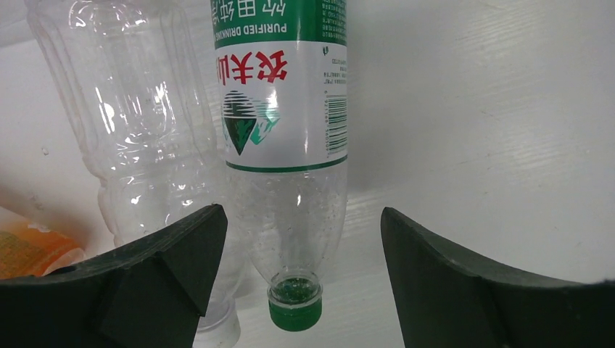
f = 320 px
Q: Were the wrist camera rolled upside down about its lens axis, would the white cap at [225, 330] show up to the right or left of the barcode?
A: right
Q: If a box is put right beside the white cap at [225, 330] on its right-hand side in the picture, is it horizontally closer to the barcode than the white cap at [225, 330] is?
A: yes
Q: To make the bottle at [278, 36] as far from the camera as the green cap at [293, 319], which way would the bottle at [278, 36] need to move, toward the camera or away from the camera?
A: away from the camera
